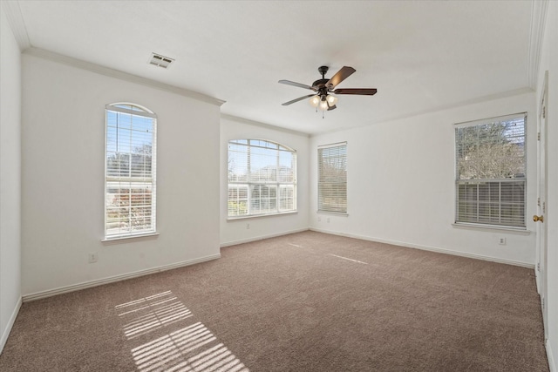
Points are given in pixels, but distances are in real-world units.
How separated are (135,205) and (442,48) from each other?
421cm

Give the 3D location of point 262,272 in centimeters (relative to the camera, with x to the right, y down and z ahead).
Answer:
(-23, 126, 377)

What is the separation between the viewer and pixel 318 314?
252 centimetres

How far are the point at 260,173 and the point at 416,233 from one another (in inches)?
138

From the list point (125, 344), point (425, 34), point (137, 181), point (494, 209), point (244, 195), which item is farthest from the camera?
point (244, 195)

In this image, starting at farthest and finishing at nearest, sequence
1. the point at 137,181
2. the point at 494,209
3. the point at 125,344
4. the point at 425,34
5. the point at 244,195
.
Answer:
1. the point at 244,195
2. the point at 494,209
3. the point at 137,181
4. the point at 425,34
5. the point at 125,344

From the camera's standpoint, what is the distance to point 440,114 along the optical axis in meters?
4.82

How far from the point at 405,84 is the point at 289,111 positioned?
2094 mm

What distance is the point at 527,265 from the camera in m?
3.92

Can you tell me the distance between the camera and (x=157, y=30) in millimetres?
2510

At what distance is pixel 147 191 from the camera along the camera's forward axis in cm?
372

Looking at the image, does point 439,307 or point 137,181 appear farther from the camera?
point 137,181

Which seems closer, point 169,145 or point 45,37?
point 45,37

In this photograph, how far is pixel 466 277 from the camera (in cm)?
352

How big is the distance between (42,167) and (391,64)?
4187 mm

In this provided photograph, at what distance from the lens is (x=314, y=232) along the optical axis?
6.93 m

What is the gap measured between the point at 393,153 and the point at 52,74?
18.6 feet

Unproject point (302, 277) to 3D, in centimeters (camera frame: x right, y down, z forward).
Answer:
(33, 126, 356)

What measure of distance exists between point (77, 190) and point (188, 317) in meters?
2.05

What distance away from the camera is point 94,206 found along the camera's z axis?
3.22m

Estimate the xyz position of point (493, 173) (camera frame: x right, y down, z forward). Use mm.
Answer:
(3528, -200, 4258)

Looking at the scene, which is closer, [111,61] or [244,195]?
[111,61]

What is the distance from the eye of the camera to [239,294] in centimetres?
299
